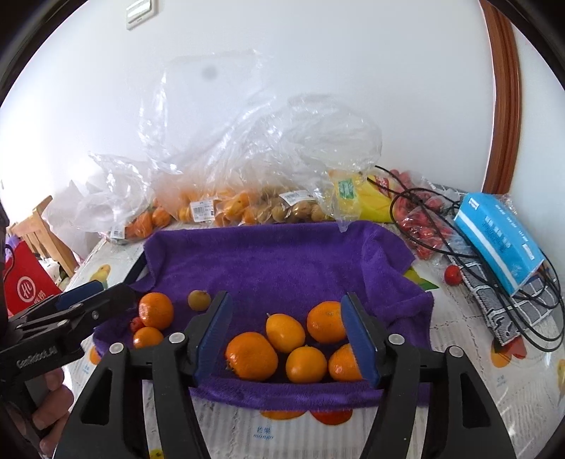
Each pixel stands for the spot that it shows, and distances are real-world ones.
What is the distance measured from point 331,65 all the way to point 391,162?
229mm

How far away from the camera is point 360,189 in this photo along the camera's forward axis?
319 millimetres

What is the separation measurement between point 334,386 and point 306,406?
3.4 centimetres

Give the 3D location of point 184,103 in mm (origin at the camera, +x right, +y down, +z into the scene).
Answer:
(-144, -193, 239)

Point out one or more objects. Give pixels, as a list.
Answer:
- blue box (498, 237)
- wooden chair (42, 230)

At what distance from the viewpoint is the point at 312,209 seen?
0.33 meters

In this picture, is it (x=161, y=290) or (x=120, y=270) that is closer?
(x=161, y=290)

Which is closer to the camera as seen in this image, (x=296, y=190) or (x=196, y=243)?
(x=196, y=243)

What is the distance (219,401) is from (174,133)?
34.0cm

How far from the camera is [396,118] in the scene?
33.6cm

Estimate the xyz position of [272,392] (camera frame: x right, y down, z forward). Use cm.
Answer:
(-1.1, 11.1, 13.2)

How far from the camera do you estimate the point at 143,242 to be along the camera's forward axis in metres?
0.35

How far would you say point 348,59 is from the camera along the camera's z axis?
0.910 feet

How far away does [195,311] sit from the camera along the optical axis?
0.23 meters

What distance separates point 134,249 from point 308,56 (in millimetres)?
478

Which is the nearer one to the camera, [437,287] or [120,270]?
[437,287]

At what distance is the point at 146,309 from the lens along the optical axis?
19.0 cm

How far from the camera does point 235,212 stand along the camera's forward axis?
0.34m
